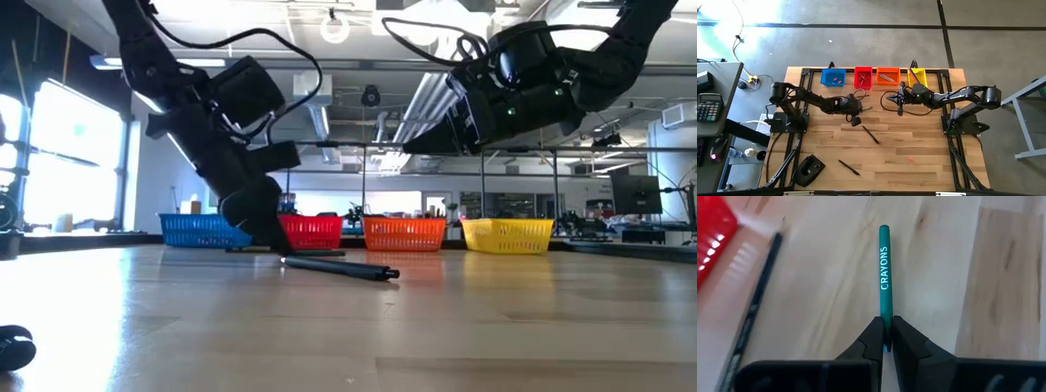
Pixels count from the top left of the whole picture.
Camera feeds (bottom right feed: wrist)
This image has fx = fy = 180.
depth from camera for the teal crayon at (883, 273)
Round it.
Approximately 11 cm.
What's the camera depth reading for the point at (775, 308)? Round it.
Approximately 12 cm.
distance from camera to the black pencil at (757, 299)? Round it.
Approximately 13 cm.
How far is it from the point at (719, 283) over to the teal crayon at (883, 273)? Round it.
Approximately 13 cm.
